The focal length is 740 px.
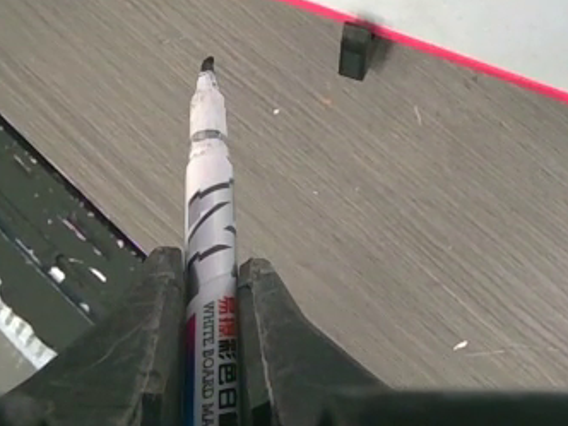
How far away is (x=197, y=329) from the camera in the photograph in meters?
0.12

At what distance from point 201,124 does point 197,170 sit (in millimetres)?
14

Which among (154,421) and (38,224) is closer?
(154,421)

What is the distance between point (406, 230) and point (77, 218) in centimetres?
21.3

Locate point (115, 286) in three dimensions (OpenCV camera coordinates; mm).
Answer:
(-111, 48, 479)

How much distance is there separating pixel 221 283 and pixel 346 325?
0.999ft

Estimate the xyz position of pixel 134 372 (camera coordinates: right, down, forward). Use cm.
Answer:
(-1.7, 1.8, 8.5)

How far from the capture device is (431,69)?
1.227ft

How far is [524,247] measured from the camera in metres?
0.38

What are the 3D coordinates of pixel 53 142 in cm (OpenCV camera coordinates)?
(-15.0, -4.6, 47.0)

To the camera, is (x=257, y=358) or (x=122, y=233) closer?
(x=257, y=358)

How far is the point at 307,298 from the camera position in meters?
0.43

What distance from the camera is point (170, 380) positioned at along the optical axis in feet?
0.27

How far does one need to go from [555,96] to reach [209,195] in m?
0.23

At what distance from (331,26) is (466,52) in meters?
0.08

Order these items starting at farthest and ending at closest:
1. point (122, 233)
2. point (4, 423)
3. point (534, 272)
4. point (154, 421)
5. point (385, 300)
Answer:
1. point (122, 233)
2. point (385, 300)
3. point (534, 272)
4. point (154, 421)
5. point (4, 423)

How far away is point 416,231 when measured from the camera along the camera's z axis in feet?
1.31

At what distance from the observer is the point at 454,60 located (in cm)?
34.6

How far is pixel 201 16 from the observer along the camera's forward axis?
1.350 feet

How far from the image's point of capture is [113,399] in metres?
0.08

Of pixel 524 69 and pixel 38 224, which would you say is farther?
pixel 38 224

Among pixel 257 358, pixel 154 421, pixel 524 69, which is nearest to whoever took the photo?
pixel 154 421

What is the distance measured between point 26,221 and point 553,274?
1.082ft
